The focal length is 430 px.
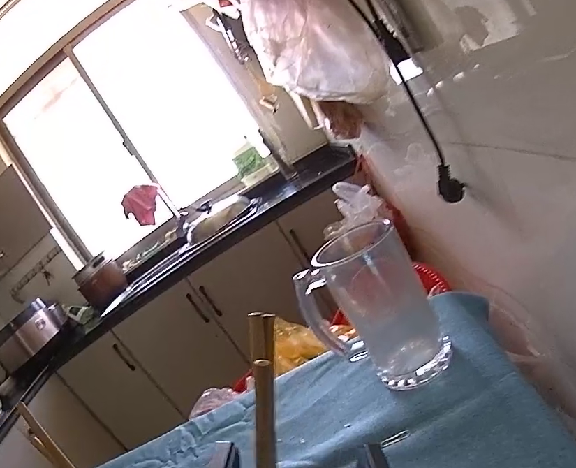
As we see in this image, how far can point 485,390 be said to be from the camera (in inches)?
12.75

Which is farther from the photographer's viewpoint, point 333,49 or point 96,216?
point 96,216

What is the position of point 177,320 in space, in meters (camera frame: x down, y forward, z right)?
(0.301, 1.496, -0.401)

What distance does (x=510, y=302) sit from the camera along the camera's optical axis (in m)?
0.609

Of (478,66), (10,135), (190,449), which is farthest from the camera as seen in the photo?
(10,135)

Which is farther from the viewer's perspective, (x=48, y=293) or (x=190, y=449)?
(x=48, y=293)

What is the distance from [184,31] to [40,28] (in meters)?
0.812

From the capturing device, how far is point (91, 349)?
1511 millimetres

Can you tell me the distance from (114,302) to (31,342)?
1.343ft

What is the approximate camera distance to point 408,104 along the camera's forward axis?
0.611 m

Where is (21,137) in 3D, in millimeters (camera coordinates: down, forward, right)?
(-607, 1962, -1405)

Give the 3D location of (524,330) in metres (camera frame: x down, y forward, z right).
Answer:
(0.131, 0.586, 0.371)

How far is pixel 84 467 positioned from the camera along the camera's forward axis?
1.340 m

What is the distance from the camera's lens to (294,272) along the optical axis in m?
1.465

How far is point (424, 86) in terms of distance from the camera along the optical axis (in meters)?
0.517

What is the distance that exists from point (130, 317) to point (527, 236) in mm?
1384

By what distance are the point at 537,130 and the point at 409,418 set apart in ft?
0.921

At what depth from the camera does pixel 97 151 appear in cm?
199.3

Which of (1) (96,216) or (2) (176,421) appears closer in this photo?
(2) (176,421)

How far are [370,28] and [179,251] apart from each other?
4.573 ft

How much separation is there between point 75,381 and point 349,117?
1.440 metres

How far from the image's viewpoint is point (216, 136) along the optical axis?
1975 mm

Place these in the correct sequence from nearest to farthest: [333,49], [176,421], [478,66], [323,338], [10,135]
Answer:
1. [478,66]
2. [323,338]
3. [333,49]
4. [176,421]
5. [10,135]
